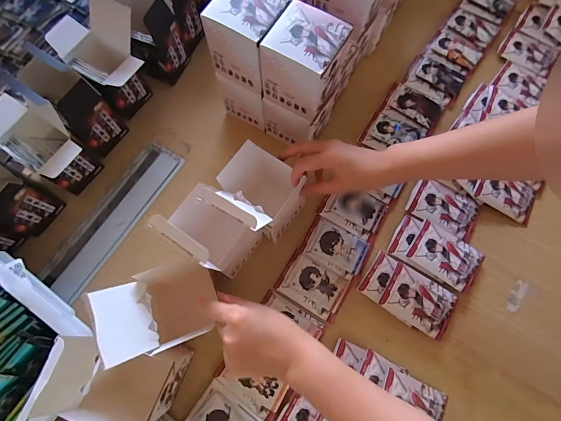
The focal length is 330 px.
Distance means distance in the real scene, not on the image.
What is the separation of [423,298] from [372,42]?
1.501ft

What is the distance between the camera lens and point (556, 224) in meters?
0.571

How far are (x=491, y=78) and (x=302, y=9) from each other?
43.5 centimetres

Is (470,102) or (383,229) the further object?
(470,102)

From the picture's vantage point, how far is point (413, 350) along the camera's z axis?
1.654 ft

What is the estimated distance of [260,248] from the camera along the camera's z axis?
545 millimetres

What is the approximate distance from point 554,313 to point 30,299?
0.731 metres

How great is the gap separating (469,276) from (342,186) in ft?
0.852

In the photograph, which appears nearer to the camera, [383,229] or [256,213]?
[256,213]

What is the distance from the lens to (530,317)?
52.2cm

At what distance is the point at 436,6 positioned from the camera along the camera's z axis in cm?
74.8

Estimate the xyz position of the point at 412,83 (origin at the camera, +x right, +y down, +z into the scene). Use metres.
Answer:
(0.246, -0.237, 0.621)

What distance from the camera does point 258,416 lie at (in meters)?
0.476

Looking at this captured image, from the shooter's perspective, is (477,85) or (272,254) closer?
(272,254)

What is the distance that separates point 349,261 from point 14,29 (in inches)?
32.51

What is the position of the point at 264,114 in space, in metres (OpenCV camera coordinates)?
(-0.028, -0.161, 0.550)

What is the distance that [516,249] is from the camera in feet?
1.792

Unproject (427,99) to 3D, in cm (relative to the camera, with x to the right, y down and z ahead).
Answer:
(26.9, -20.4, 61.0)

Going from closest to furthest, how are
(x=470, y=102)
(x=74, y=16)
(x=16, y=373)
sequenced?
(x=16, y=373) → (x=470, y=102) → (x=74, y=16)

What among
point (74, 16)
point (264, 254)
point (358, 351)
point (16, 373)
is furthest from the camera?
point (74, 16)

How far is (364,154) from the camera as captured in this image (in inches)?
16.95

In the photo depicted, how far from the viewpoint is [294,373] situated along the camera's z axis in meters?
0.354

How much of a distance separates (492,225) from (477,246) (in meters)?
0.052
